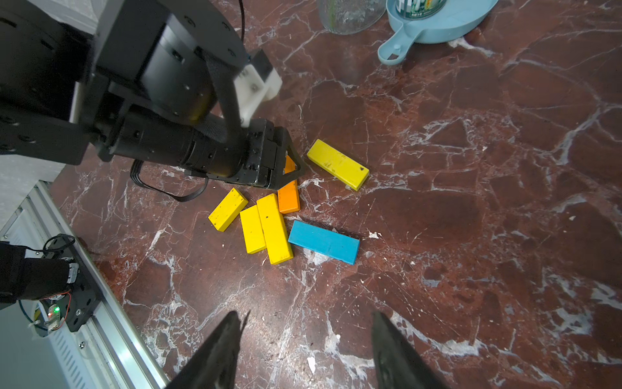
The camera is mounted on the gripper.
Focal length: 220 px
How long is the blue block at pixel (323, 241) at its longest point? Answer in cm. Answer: 9.0 centimetres
